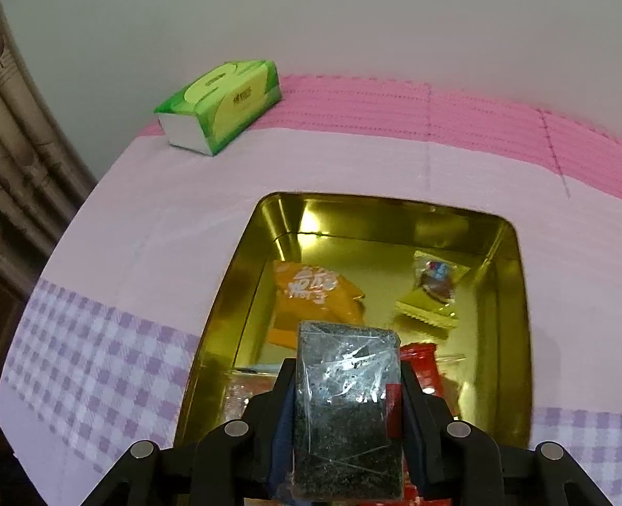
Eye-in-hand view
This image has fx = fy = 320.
Euclidean the yellow packet located at (430,291)–the gold tin located at (519,296): 5.6 cm
depth reading for the gold tin located at (519,296): 15.5 cm
depth at the orange packet located at (316,296): 18.7 cm
the point at (367,272) depth (from camera): 22.9 cm
Distance (the green tissue pack located at (220,106), the orange packet located at (316,296)): 25.4 cm
measured distance the point at (376,490) to the point at (613,298): 26.1 cm
range offset the green tissue pack located at (220,106) behind the yellow packet located at (430,291): 13.1 cm
range to the point at (376,490): 7.7 cm
